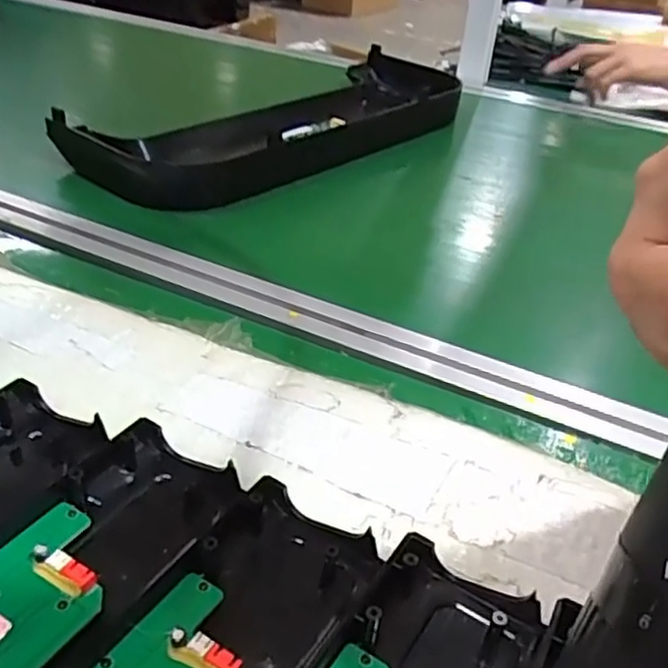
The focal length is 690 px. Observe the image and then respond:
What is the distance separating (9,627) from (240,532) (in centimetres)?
9.8

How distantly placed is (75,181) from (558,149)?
1.807ft

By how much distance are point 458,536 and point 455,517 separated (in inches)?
0.44

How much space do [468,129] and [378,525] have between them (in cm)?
64.8

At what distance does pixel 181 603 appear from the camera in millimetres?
271

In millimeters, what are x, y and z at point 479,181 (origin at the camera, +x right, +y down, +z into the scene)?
(150, -157, 711)

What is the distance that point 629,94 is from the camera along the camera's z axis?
94.8 centimetres

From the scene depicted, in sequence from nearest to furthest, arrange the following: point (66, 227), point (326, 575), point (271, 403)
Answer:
point (326, 575)
point (271, 403)
point (66, 227)

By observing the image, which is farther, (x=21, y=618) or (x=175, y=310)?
(x=175, y=310)

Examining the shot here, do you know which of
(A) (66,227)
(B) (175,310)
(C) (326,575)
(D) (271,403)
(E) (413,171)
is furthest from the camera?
(E) (413,171)

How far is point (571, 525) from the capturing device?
33.3 cm

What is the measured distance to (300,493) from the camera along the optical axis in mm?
338

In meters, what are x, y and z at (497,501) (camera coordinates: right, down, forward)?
(0.081, 0.083, 0.342)

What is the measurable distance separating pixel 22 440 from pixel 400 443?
195mm

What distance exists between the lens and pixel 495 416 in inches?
16.06

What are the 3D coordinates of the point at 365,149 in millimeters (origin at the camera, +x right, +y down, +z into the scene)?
(33, -195, 727)

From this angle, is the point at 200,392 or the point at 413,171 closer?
the point at 200,392

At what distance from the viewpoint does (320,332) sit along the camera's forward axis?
18.34 inches

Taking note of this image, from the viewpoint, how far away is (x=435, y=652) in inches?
10.91

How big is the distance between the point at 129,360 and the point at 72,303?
0.258ft

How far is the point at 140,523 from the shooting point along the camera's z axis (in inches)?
12.37

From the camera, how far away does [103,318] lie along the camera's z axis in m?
0.44

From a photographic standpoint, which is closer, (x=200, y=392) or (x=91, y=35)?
(x=200, y=392)
